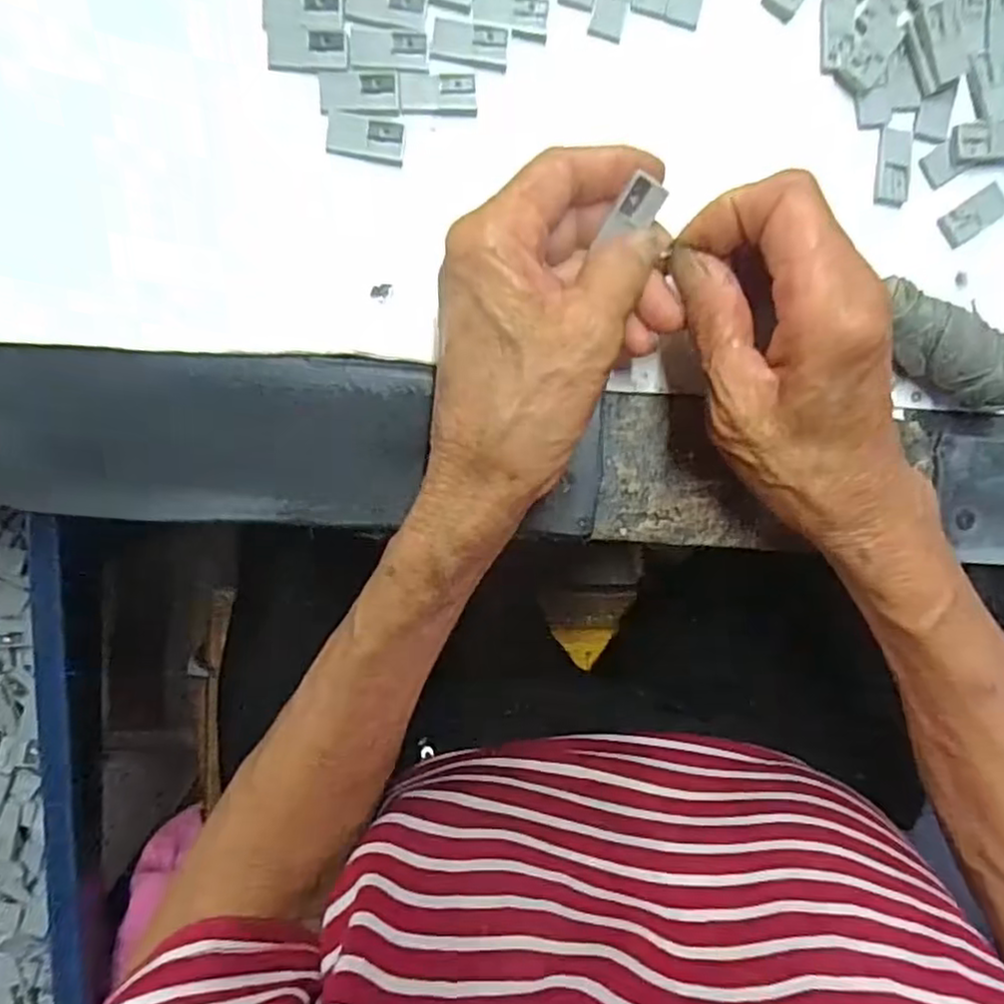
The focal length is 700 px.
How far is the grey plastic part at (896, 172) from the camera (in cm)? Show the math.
Endpoints: (897, 128), (890, 206)
Real size: about 3.0 cm
Size in the image = sqrt((897 - 890)^2 + (206 - 128)^2) = 78 px
Depth = focal length * real size / size in the image = 700 * 3.0 / 78 = 26.9 cm
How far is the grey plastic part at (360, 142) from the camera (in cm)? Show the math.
Endpoints: (326, 133), (404, 144)
Real size: about 2.8 cm
Size in the image = sqrt((404 - 326)^2 + (144 - 133)^2) = 79 px
Depth = focal length * real size / size in the image = 700 * 2.8 / 79 = 24.8 cm
